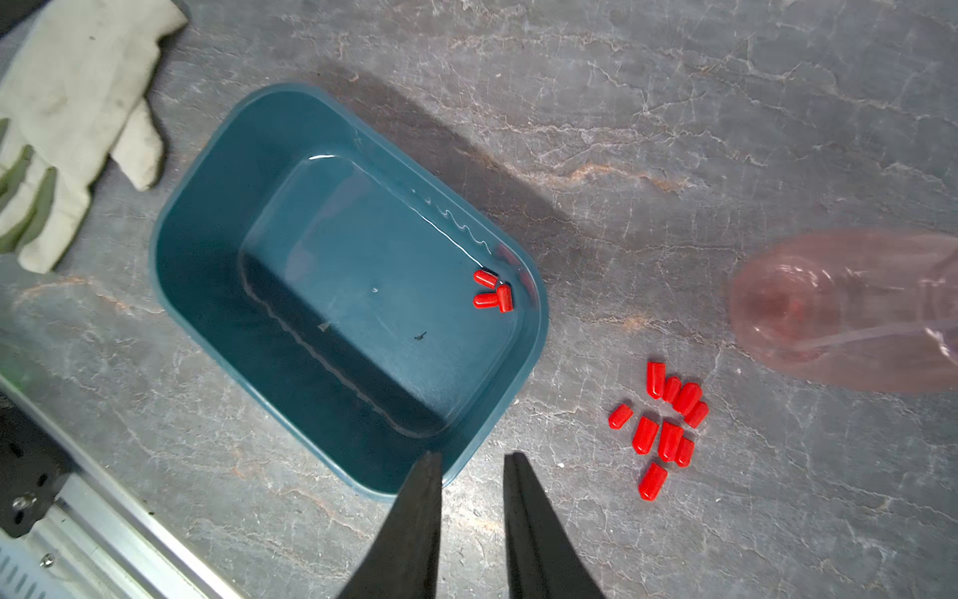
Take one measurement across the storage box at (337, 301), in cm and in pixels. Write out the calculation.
Physical span ≈ 16.6 cm
Edge pixels: (258, 401), (436, 177)
Span in the image = √((436 - 258)² + (401 - 177)²) = 286 px
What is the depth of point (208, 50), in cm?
29.9
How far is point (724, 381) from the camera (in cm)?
24.0
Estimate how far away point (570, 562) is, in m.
0.059
